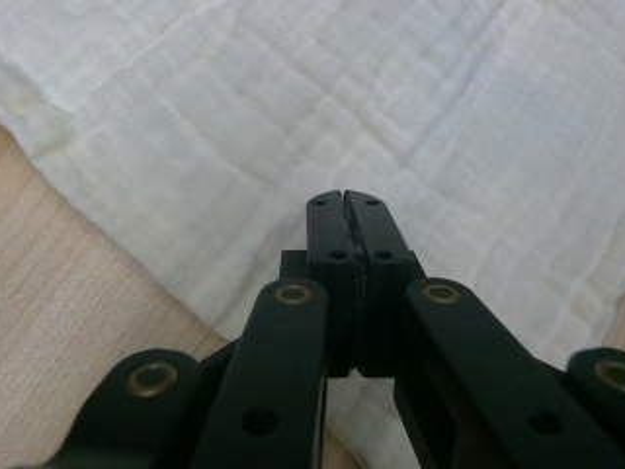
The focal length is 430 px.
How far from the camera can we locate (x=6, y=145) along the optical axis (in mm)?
112

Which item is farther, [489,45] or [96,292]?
[489,45]

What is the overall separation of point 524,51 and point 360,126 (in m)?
0.060

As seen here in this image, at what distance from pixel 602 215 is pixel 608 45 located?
5.9 centimetres

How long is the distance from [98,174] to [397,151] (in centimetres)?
8.1

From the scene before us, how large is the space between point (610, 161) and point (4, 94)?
174 millimetres

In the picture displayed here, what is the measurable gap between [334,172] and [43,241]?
0.252ft

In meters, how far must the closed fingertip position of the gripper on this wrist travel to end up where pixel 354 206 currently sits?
0.016

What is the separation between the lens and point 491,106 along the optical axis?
0.412 feet

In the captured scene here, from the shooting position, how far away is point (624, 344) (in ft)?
0.366

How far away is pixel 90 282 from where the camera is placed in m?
0.105

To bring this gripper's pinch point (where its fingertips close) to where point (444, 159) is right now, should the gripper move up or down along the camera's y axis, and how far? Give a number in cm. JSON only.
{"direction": "up", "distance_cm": 2.3}

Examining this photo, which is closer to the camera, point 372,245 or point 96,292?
point 372,245

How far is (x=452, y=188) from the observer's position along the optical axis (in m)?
0.118

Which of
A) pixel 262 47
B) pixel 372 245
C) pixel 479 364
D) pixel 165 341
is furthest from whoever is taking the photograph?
pixel 262 47

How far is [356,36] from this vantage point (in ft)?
0.420

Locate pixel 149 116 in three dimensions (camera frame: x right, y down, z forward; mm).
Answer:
(-45, -33, 117)

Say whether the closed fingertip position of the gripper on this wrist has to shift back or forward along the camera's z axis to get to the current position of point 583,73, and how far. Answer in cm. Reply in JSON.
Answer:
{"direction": "forward", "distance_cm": 2.0}

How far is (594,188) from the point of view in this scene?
0.122m

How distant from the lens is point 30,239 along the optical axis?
10.6 centimetres

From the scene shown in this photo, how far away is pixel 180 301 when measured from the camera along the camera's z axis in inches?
4.14

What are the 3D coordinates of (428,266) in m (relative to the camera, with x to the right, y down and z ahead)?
(0.031, 0.009, 0.112)

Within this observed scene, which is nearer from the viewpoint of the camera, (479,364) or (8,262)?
(479,364)

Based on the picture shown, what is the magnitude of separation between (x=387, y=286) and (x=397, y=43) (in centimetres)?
8.6

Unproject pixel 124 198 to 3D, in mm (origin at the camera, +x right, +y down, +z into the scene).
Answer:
(-49, -9, 110)

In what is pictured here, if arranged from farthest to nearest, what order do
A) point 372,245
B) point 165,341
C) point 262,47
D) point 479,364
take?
1. point 262,47
2. point 165,341
3. point 372,245
4. point 479,364

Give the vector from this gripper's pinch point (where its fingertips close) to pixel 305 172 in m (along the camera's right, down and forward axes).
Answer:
(-0.012, -0.019, 0.005)
